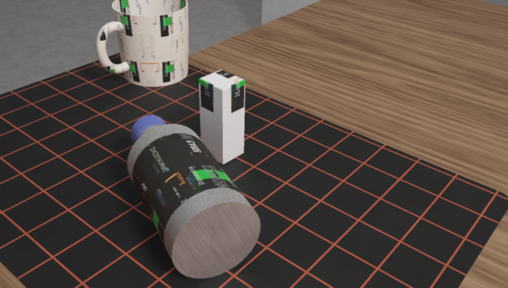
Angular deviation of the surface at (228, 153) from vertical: 0°
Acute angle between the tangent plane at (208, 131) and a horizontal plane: 90°
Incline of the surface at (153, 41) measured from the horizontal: 88°
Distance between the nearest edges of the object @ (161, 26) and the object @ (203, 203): 13.5 cm
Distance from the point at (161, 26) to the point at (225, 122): 16.1 cm
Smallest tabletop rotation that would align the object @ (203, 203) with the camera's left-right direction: 63°
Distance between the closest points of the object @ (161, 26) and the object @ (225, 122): 12.5 cm
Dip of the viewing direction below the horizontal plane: 33°
